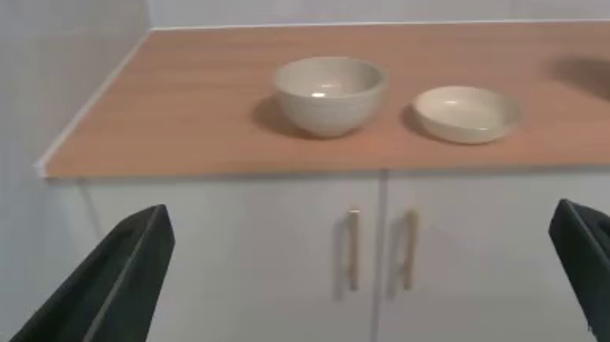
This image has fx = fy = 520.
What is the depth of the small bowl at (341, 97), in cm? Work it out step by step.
True size ≈ 12.1 cm
Edge pixels: (278, 97), (381, 97)
Size in pixels = 381 − 278 = 103 px
Depth = focal length × true size / size in pixels = 520 × 12.1 / 103 = 61.1 cm
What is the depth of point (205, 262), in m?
0.726
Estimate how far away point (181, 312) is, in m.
0.787
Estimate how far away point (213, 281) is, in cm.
75.1
